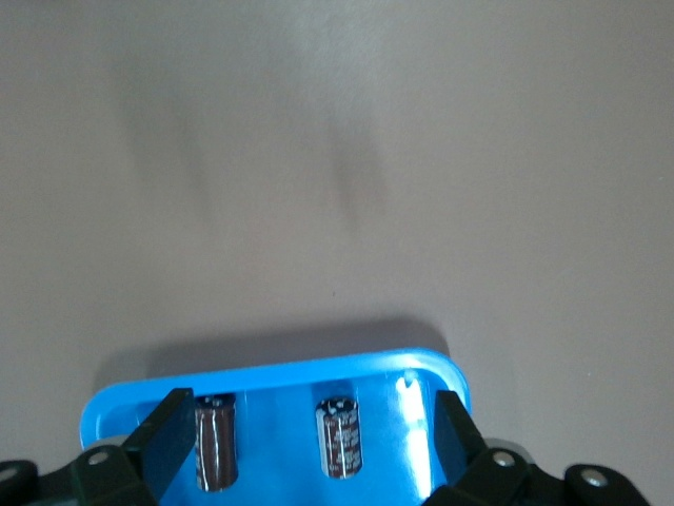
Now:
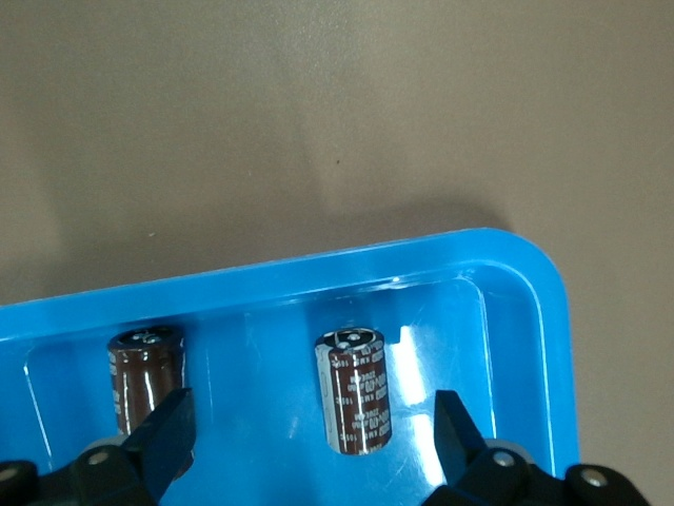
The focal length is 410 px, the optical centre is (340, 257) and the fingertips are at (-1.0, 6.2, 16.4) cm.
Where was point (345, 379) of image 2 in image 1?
[333, 433]
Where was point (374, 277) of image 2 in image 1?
[353, 374]
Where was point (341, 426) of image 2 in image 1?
[330, 461]
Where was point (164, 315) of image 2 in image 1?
[224, 391]
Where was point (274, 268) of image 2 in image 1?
[291, 366]
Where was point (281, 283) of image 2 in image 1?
[295, 375]
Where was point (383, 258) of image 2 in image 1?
[358, 363]
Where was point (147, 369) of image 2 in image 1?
[215, 422]
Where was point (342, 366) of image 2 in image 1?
[331, 425]
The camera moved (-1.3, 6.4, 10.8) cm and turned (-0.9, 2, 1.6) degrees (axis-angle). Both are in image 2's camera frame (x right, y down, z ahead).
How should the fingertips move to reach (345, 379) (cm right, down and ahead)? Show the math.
In image 1: (333, 433)
Lens distortion: small
Corrected for the turn = (333, 433) rotated by (0.9, -2, -1.6) degrees = (324, 426)
Disparity in y = 426 − 379 = 47 px
Pixels from centre = 426 − 257 = 169 px
Depth = (focal length × move down − pixels from centre × move ahead) ÷ disparity = (410 × 6.4 − 169 × 10.8) ÷ 47 = (2624 − 1825.2) ÷ 47 = 798.8 ÷ 47 = 17.0 cm
Right of the camera = (x − centre x) × depth ÷ focal length = (345 − 340) × 17.0 ÷ 410 = 0.2 cm
Down from the camera = (y − centre y) × depth ÷ focal length = (379 − 257) × 17.0 ÷ 410 = 5.1 cm
Offset = (right, down, depth) − fingertips = (0.2, 5.1, 17.0) − (-1.0, 6.2, 16.4) = (1.2, -1.1, 0.6) cm
If I closed now, would that point be between the fingertips? maybe
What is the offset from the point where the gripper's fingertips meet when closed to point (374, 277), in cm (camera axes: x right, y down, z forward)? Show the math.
In image 1: (353, 374)
Lens distortion: small
Corrected for the turn = (353, 374) rotated by (0.9, -2, -1.6) degrees = (342, 367)
Disparity in y = 367 − 277 = 90 px
Pixels from centre = 367 − 257 = 110 px
Depth = (focal length × move down − pixels from centre × move ahead) ÷ disparity = (410 × 6.4 − 110 × 10.8) ÷ 90 = (2624 − 1188) ÷ 90 = 1436 ÷ 90 = 16.0 cm
Right of the camera = (x − centre x) × depth ÷ focal length = (374 − 340) × 16.0 ÷ 410 = 1.3 cm
Down from the camera = (y − centre y) × depth ÷ focal length = (277 − 257) × 16.0 ÷ 410 = 0.8 cm
Offset = (right, down, depth) − fingertips = (1.3, 0.8, 16.0) − (-1.0, 6.2, 16.4) = (2.3, -5.4, -0.4) cm
If I closed now, would that point be between the fingertips? no
